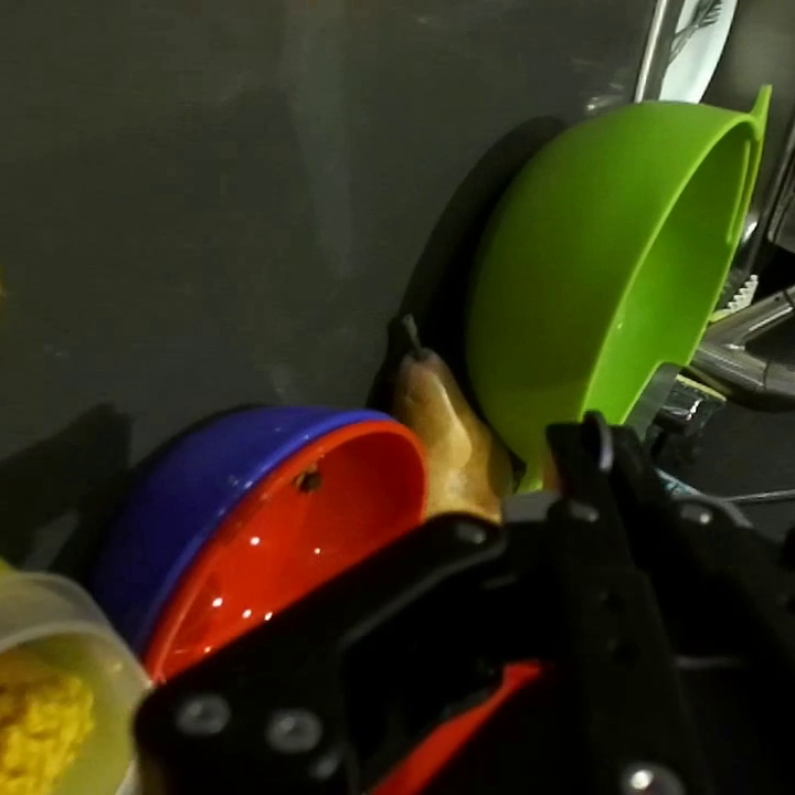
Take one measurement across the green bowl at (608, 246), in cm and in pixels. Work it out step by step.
Actual span: about 16.4 cm
Edges: (528, 468), (661, 102)
Span in pixels = sqrt((661 - 528)^2 + (468 - 102)^2) = 389 px
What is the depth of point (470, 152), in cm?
33.9
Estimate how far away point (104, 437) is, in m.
0.236
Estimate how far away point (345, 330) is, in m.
0.318
